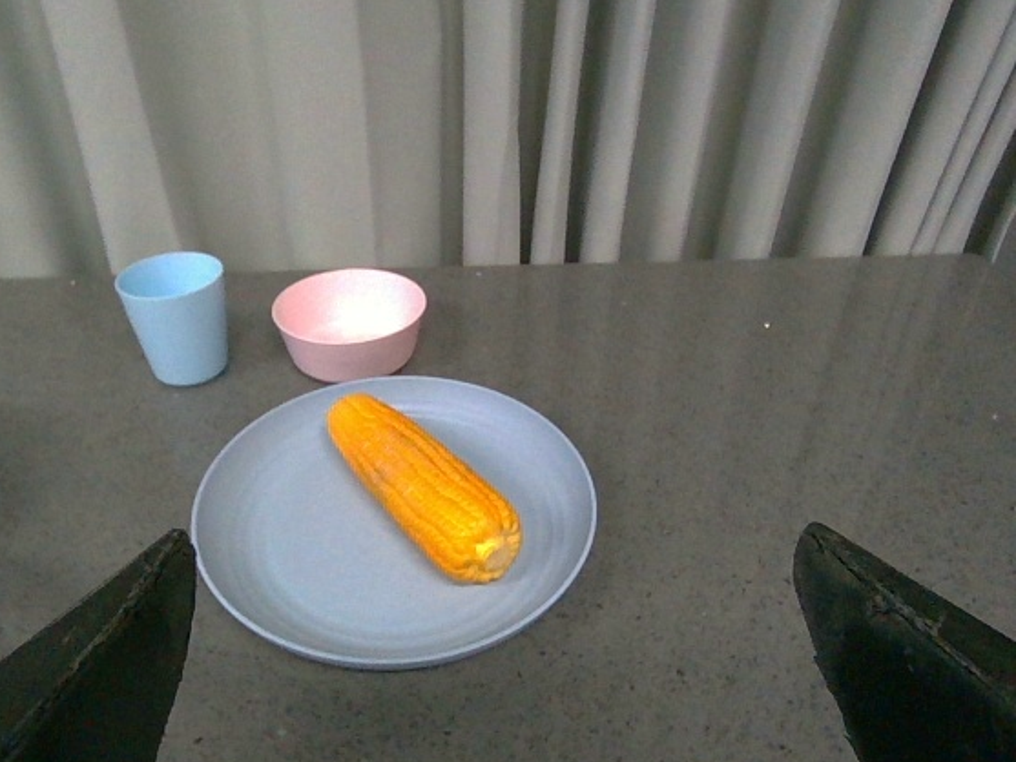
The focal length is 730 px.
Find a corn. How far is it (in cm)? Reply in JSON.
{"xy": [418, 482], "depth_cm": 39.2}
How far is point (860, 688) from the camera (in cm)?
8.6
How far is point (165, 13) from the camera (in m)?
0.61
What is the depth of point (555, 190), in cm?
68.1
